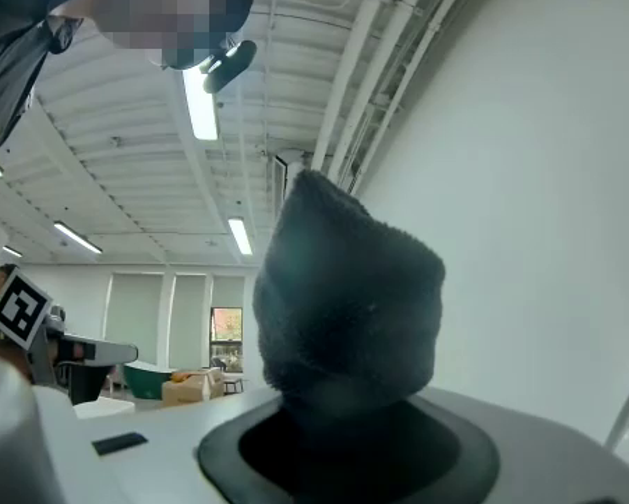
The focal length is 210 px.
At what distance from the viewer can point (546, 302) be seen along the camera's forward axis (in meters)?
0.37

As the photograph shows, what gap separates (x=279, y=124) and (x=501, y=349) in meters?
2.13

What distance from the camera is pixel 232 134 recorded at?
1.83m

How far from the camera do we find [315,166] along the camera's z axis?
1.77 metres

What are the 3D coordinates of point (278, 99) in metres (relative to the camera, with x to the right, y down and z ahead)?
(-0.318, -1.200, 1.534)

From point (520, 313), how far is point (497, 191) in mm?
435

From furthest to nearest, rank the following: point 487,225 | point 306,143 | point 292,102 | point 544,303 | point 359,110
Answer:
point 306,143 → point 292,102 → point 359,110 → point 487,225 → point 544,303

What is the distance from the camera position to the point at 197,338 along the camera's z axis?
397.0cm

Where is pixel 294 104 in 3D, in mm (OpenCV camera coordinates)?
(-189, -1189, 1573)

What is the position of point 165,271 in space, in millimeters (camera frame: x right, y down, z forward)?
(-3283, 348, 4289)

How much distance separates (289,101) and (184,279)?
420.4 cm

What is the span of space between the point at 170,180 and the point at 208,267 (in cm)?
254.3

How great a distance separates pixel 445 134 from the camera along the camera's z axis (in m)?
0.86

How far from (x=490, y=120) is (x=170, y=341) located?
17.818ft

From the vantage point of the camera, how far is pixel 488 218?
61.8 centimetres

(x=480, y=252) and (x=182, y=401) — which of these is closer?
(x=480, y=252)

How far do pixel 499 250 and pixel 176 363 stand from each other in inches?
205.26

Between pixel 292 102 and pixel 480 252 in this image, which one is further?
pixel 292 102

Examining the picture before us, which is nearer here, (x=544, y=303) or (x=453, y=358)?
(x=544, y=303)

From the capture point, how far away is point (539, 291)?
0.40 m

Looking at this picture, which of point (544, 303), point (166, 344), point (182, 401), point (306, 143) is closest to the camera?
point (544, 303)

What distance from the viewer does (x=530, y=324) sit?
409 millimetres

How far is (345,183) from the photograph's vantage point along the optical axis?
2056 millimetres
